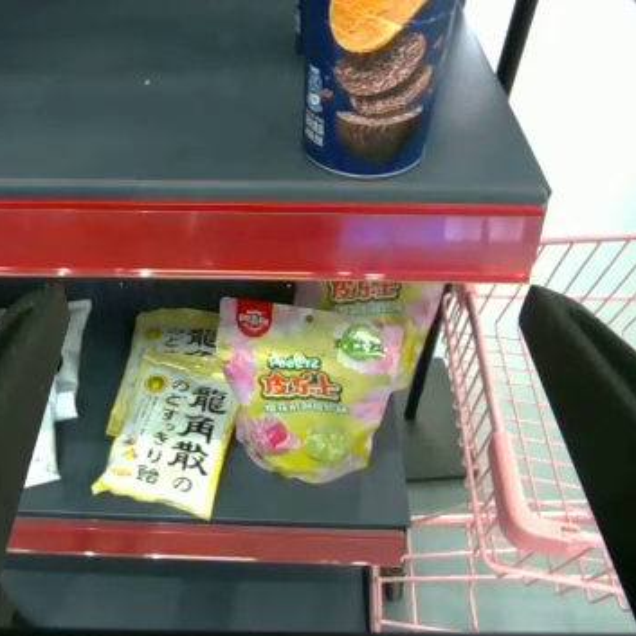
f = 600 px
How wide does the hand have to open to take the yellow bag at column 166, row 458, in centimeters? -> Somewhere near 11.6 cm.
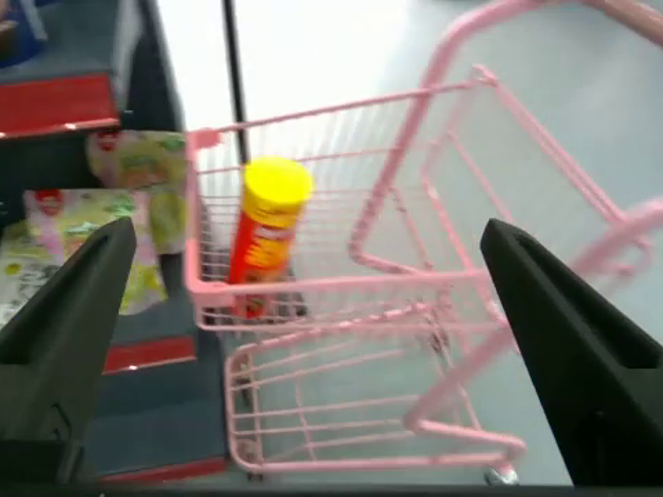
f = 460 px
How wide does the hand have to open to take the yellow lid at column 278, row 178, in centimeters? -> Somewhere near 6.5 cm.
